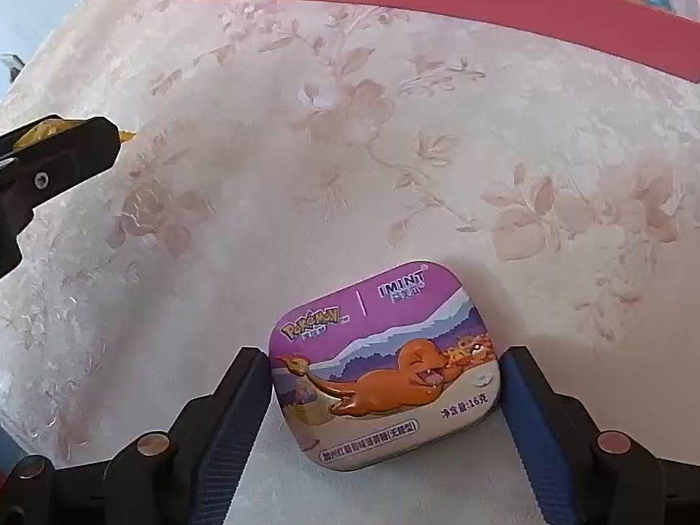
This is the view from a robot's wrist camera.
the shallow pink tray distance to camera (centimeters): 14.1
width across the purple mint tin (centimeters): 5.8
